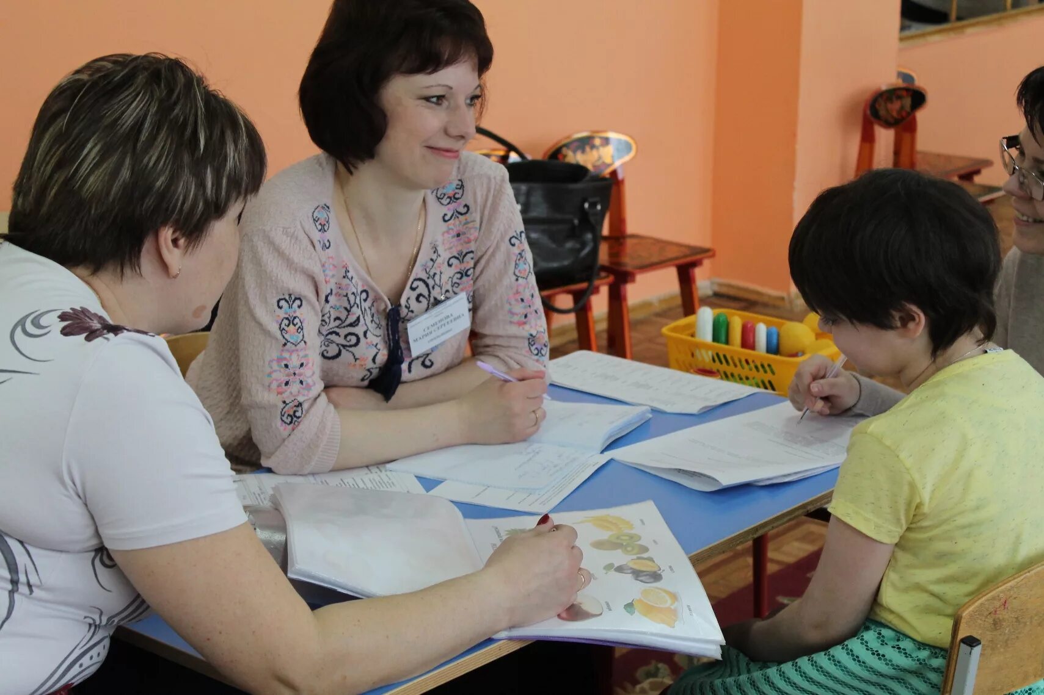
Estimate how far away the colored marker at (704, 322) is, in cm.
226.8
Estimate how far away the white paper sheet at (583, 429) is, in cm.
164.4
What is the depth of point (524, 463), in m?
1.52
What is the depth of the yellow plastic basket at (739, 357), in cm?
225.2
